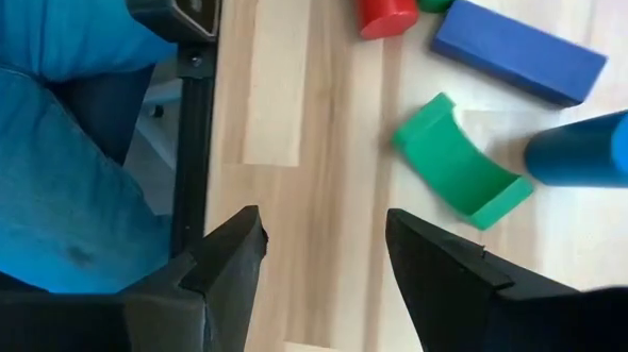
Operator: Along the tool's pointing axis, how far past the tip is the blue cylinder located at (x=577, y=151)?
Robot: 3.4 centimetres
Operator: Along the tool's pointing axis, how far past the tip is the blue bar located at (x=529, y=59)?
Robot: 7.6 centimetres
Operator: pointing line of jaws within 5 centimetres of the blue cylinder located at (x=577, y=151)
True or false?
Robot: false
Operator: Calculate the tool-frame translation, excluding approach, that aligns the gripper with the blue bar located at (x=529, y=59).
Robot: 10.2 centimetres right and 4.4 centimetres up
